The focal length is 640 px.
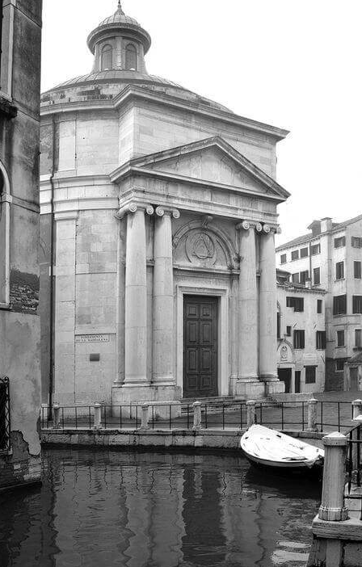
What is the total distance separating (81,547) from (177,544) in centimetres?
139

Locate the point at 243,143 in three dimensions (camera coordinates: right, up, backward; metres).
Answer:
(2.52, 5.65, -25.86)

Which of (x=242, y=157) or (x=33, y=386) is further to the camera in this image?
(x=242, y=157)

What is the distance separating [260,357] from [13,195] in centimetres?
1470

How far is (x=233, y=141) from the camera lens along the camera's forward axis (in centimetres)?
2549

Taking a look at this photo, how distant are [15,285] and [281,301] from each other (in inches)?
1261

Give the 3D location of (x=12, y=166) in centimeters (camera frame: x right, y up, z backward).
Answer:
(-331, 229, -1253)

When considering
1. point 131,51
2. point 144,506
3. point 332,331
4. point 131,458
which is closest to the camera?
point 144,506

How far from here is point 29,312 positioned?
12.7 meters

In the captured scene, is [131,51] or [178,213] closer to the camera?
[178,213]

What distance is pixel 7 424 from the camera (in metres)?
11.8

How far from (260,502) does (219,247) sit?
13.9m

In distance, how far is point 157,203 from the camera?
22.4 m

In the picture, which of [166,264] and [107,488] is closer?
[107,488]

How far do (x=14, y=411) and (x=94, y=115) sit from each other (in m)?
14.3

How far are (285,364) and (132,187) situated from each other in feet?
77.4

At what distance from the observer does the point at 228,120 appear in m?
25.0

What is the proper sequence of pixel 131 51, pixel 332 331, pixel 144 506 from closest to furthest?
1. pixel 144 506
2. pixel 131 51
3. pixel 332 331

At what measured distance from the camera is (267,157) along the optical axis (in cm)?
2663

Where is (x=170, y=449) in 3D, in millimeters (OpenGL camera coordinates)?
(-310, -4724, -18051)

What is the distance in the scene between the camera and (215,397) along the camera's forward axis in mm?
23773

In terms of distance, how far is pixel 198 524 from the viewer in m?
10.4

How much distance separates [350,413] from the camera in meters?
21.3
